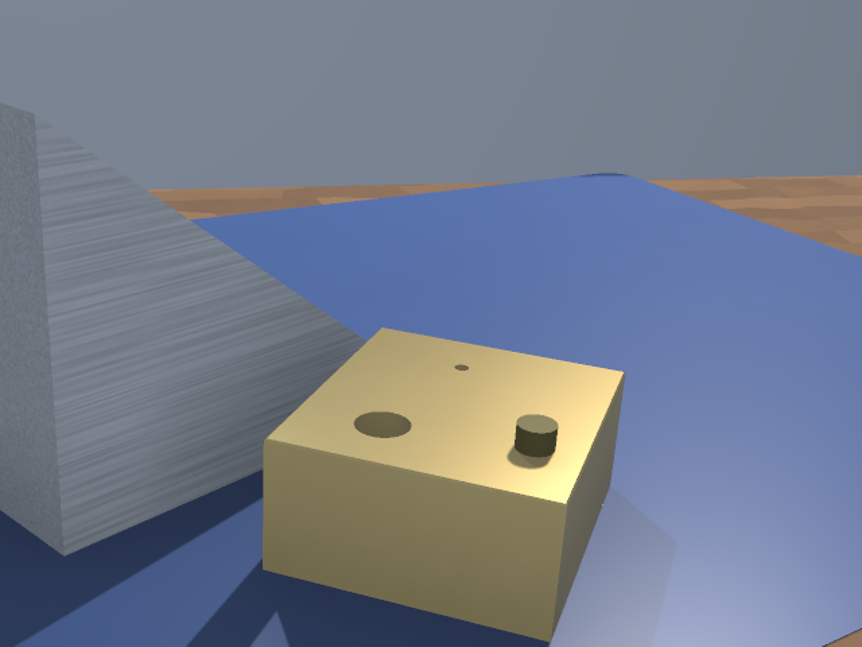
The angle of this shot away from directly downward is 68 degrees.
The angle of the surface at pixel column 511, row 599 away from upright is 0 degrees.
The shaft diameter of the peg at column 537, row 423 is 1 centimeter.
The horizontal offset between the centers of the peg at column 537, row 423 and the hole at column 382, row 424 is 4 centimeters.
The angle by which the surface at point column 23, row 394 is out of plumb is 0 degrees.
